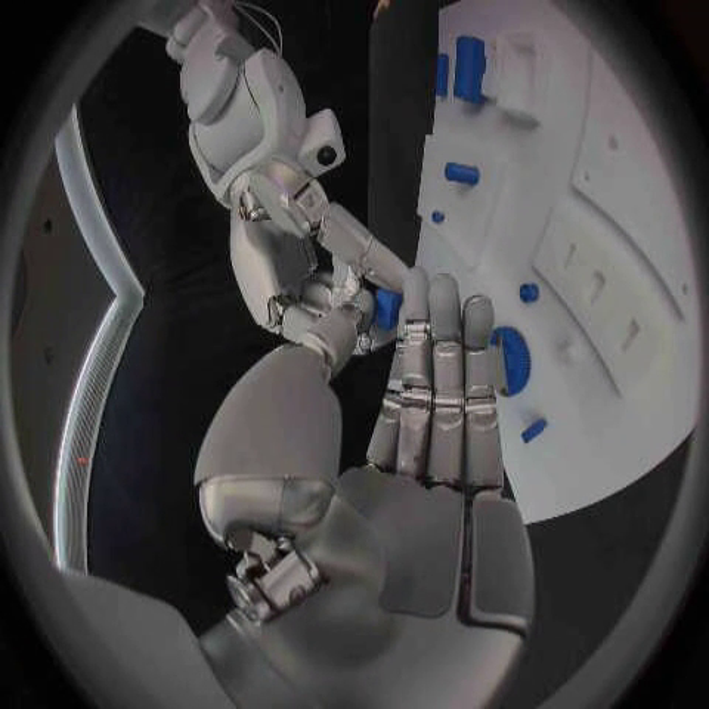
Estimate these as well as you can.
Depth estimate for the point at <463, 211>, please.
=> about 19.7 cm
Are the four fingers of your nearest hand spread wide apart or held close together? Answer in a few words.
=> Held close together
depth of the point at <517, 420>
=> about 17.7 cm
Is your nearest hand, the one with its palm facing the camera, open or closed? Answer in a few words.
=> Open, with fingers extended
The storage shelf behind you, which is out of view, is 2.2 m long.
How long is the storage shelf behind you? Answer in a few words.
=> 2.2 m
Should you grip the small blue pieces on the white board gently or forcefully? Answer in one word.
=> Gently
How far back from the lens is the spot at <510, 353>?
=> about 16.7 cm
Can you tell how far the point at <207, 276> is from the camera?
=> about 119.7 cm
